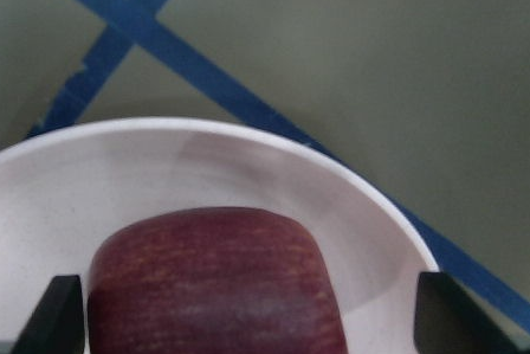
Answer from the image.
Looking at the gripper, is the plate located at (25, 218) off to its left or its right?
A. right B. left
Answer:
B.
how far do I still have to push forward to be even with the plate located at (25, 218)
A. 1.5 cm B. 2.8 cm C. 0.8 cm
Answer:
B.
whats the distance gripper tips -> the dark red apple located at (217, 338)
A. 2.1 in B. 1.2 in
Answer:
B.
